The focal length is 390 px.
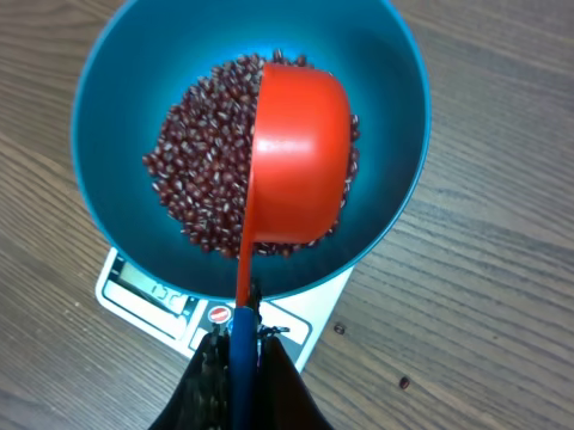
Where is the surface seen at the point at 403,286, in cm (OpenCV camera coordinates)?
(7.6, 4.7, 26.4)

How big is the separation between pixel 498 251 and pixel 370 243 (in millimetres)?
139

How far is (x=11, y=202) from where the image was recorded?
29.3cm

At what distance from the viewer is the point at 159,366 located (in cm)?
27.3

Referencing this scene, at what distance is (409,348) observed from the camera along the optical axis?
261 mm

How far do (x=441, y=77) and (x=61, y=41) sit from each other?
0.968 ft

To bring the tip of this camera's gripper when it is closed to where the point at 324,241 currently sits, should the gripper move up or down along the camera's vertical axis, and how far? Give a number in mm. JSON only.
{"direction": "up", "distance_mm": 20}

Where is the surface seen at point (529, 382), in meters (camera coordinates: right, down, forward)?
(0.150, 0.105, 0.254)

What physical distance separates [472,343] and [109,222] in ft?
0.76

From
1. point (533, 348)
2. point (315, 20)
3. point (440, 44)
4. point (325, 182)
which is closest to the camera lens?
point (325, 182)

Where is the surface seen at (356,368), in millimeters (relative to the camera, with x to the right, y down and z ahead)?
(46, 102, 262)

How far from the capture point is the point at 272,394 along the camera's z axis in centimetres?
6.5

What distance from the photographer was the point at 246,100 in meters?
0.23

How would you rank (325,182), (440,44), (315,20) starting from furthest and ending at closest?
(440,44) > (315,20) > (325,182)

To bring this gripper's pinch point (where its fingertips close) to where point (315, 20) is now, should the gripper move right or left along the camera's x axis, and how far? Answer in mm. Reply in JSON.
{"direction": "right", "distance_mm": 23}

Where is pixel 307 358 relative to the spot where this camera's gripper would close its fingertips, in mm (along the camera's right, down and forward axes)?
(21, 57, 155)

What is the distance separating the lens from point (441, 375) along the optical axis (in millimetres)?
258

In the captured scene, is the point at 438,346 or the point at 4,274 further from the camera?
the point at 4,274

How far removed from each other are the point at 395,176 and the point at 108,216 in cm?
14.1

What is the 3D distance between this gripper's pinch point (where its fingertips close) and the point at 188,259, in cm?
11.8

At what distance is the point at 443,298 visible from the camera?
0.859 feet

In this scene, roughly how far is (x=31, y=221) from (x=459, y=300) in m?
0.32

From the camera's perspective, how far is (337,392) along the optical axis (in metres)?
0.26

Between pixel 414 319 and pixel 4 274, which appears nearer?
pixel 414 319

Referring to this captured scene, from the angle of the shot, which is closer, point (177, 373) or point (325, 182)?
point (325, 182)

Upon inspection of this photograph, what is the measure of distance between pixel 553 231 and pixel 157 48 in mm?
266

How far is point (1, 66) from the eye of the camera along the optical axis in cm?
30.4
